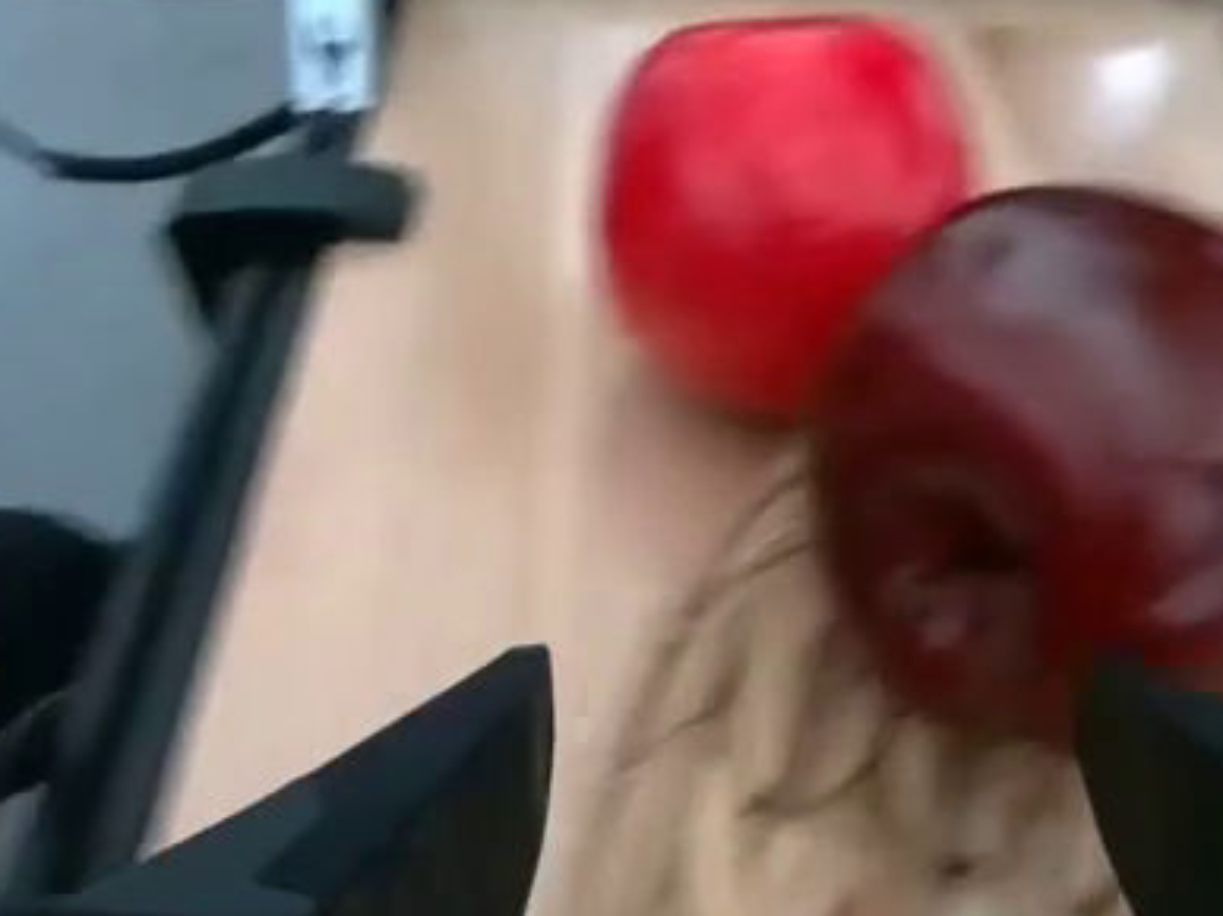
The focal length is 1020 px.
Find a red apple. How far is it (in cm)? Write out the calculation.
Location: (785, 143)
Opposite edges: (642, 339), (883, 22)
Size in pixels = √((883 - 642)² + (339 - 22)²) = 398 px
True size ≈ 7.4 cm
Depth = focal length · true size / size in pixels = 1020 · 7.4 / 398 = 19.0 cm
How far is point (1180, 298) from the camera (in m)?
0.120
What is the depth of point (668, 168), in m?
0.184
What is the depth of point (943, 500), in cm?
12.9
